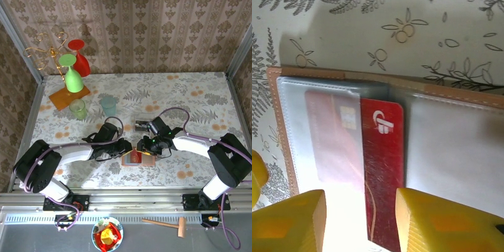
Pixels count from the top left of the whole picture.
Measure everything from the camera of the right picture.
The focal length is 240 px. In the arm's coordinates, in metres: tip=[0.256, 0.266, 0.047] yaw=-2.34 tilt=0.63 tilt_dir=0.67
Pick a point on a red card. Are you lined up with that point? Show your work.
Red card: at (383, 171)
Spot straight below the gripper: (395, 166)
Gap right in the picture ≈ -0.007 m
Gap up in the picture ≈ -0.006 m
Picture right, in the arm's axes = (cos(yaw), sin(yaw)) = (cos(-2.34), sin(-2.34)) = (-0.696, -0.718)
Picture up, in the arm's axes = (-sin(yaw), cos(yaw)) = (0.718, -0.696)
Move = gap right * picture right + gap up * picture up = -0.007 * (-0.696, -0.718) + (-0.006) * (0.718, -0.696) = (0.001, 0.009) m
Target = tip + move = (0.256, 0.266) + (0.001, 0.009) = (0.257, 0.275) m
Length of the move = sqrt(0.001^2 + 0.009^2) = 0.009 m
Lined up (within 0.02 m)? 0.009 < 0.02, so yes
